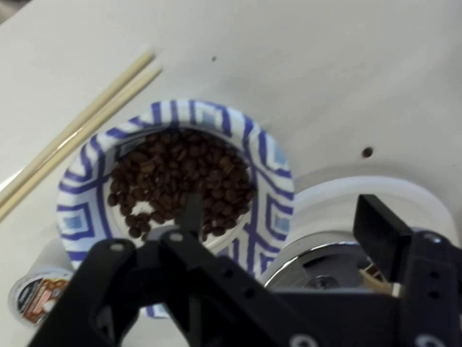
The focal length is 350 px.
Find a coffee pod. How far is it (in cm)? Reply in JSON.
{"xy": [43, 296], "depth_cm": 22.1}
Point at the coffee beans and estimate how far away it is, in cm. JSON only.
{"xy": [186, 169], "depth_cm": 23.2}
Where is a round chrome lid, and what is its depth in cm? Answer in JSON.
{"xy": [321, 260], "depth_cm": 30.4}
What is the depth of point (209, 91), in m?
0.235
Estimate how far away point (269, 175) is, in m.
0.225
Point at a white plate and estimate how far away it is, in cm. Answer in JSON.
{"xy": [360, 185], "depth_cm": 26.5}
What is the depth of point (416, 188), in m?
0.272
